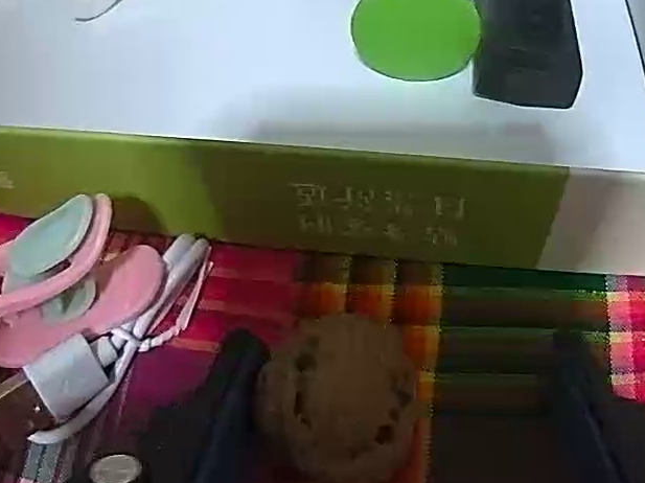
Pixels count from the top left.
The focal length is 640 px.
Teleop here, how wide is the brown fuzzy ball at (x=336, y=394) so I can set the jaws? -> 2.8 centimetres
How far is the brown fuzzy ball at (x=336, y=394) from me, looking through this camera? -> 10.1 centimetres
